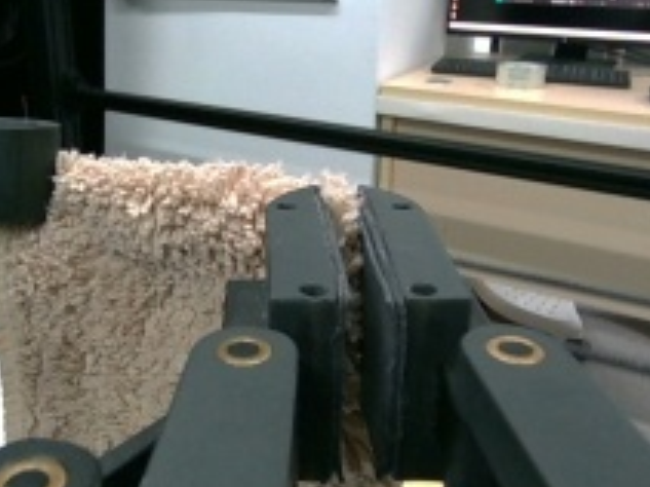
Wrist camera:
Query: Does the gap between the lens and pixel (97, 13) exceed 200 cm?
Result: no
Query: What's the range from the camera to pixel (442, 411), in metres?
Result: about 0.080 m
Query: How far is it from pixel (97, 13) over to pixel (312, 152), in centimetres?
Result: about 59.2 cm
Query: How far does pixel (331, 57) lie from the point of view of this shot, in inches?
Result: about 58.1 in
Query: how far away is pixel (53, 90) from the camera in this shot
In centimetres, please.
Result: about 149.3 cm
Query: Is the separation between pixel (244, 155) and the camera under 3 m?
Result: yes
